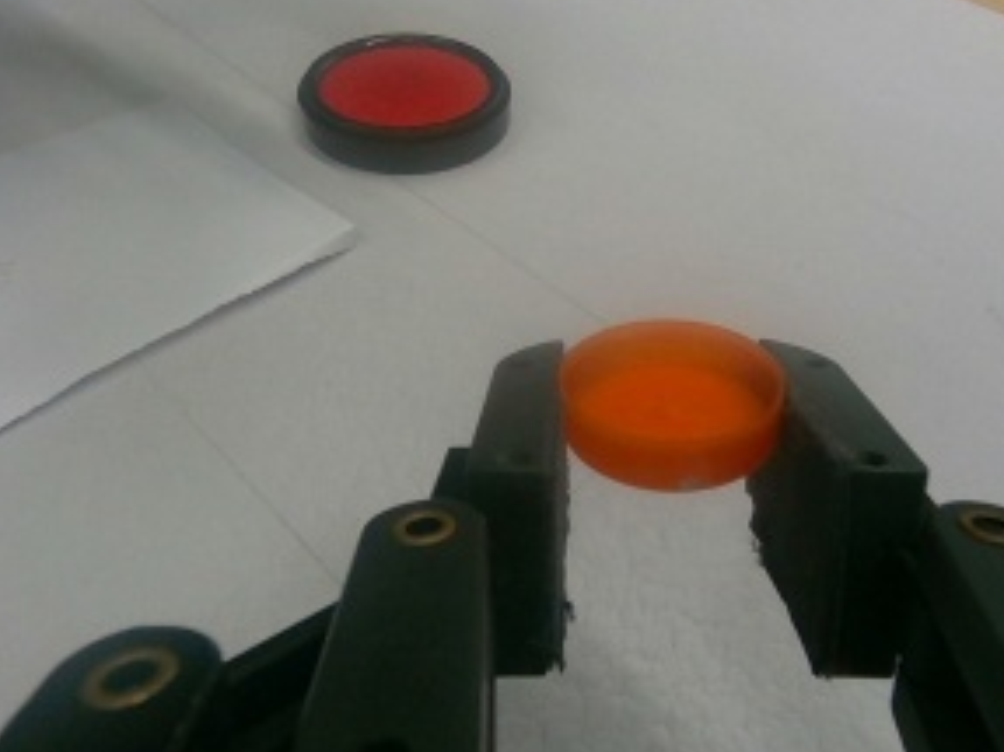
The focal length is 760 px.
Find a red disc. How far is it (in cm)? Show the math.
Position in the image: (400, 85)
Opposite edges: (320, 87), (491, 87)
Size in pixels = 491 - 320 = 171 px
True size ~ 5.5 cm
Depth = focal length * true size / size in pixels = 760 * 5.5 / 171 = 24.4 cm
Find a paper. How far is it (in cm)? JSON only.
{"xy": [47, 257], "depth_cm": 20.1}
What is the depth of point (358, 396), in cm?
18.0
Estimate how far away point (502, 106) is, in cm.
24.7
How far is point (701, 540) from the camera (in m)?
0.16
